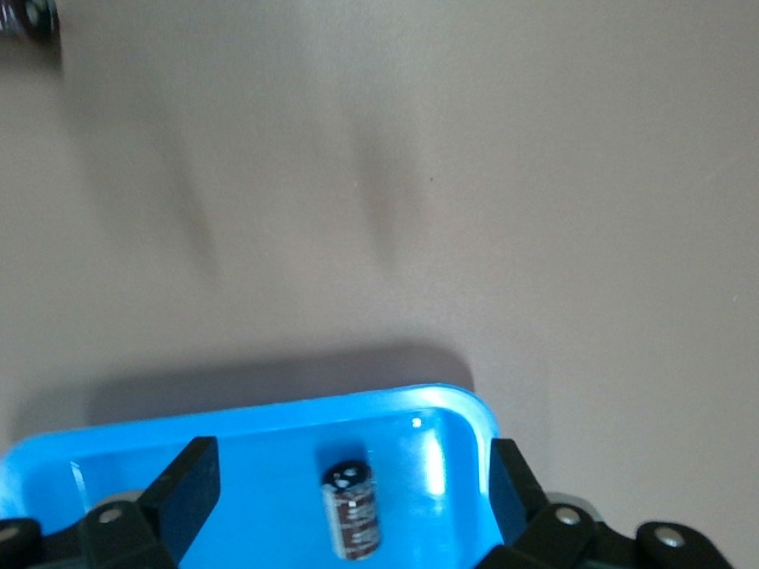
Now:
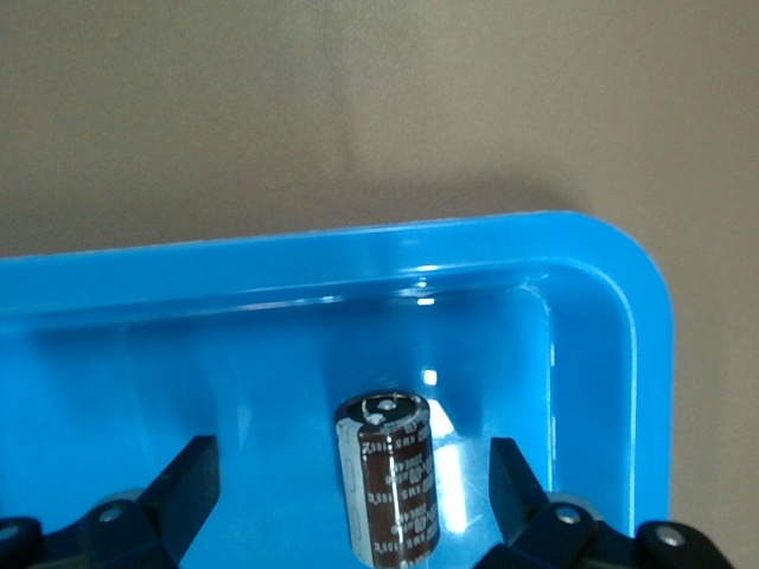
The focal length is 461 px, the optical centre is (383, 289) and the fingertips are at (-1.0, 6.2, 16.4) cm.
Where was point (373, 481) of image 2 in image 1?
[341, 517]
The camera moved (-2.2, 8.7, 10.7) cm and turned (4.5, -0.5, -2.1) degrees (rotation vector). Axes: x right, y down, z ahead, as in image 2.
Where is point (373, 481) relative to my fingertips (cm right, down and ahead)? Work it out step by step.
Same point in image 1: (341, 517)
Lens distortion: small
Corrected for the turn = (341, 517) rotated by (-4.5, 0.5, 2.1) degrees = (334, 562)
Shift in y = 562 - 481 = 81 px
Pixels from centre = 562 - 289 = 273 px
Depth = (focal length · move down - pixels from centre · move ahead) / shift = (461 · 8.7 - 273 · 10.7) / 81 = (4010.7 - 2921.1) / 81 = 1089.6 / 81 = 13.5 cm
Right of the camera = (x - centre x) · depth / focal length = (373 - 383) · 13.5 / 461 = -0.3 cm
Down from the camera = (y - centre y) · depth / focal length = (481 - 289) · 13.5 / 461 = 5.6 cm
From the fingertips = (right, down, depth) - fingertips = (-0.3, 5.6, 13.5) - (-1.0, 6.2, 16.4) = (0.7, -0.6, -2.9) cm
Between the fingers? maybe
